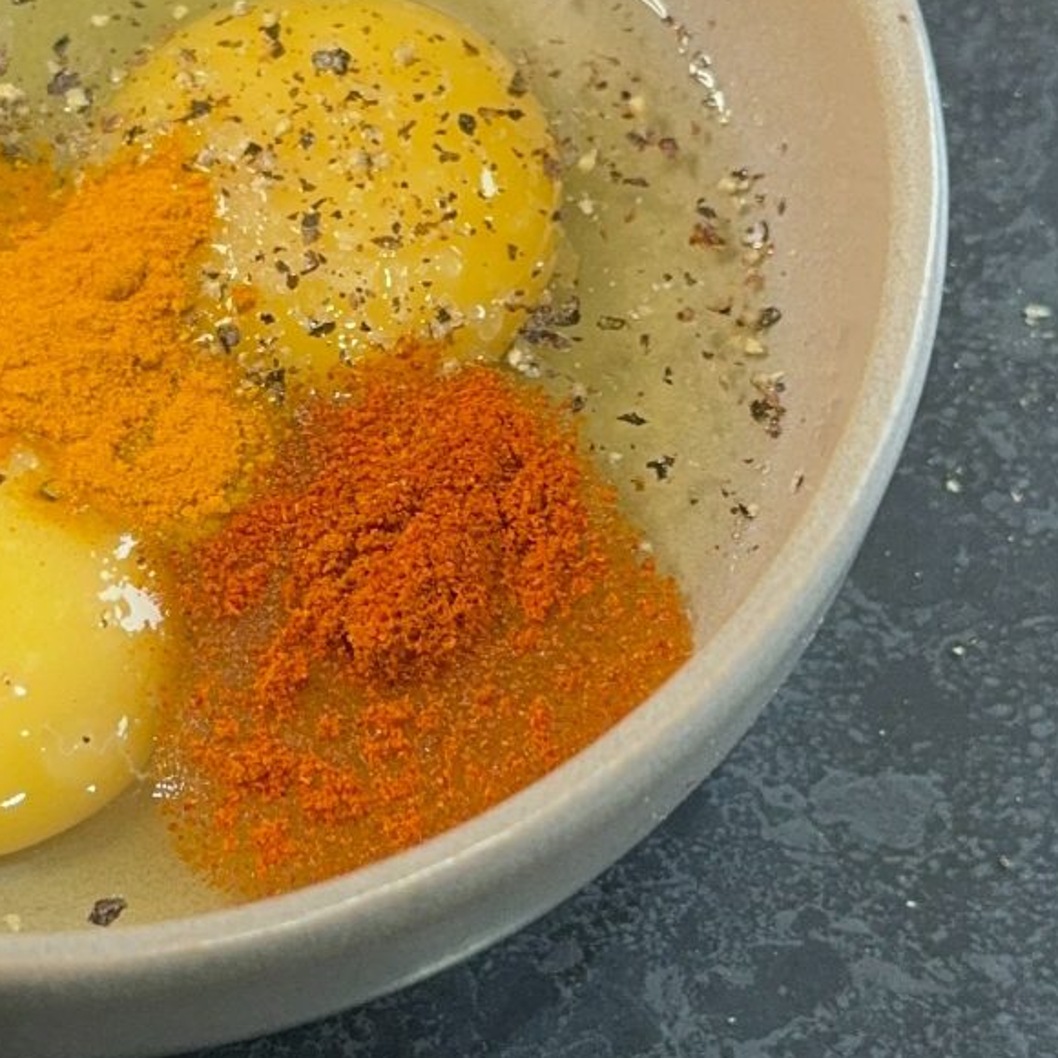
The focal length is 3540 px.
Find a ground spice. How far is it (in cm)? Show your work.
Pixel: (404, 628)
Endpoints: (183, 849), (584, 453)
Size in pixels = √((584 - 183)² + (849 - 453)²) = 564 px
Physical size ≈ 4.3 cm
Depth = focal length × physical size / size in pixels = 3540 × 4.3 / 564 = 27.0 cm
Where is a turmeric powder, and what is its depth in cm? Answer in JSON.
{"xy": [75, 347], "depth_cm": 27.9}
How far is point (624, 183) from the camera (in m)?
0.30
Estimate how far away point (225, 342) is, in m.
0.28
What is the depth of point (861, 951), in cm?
27.7
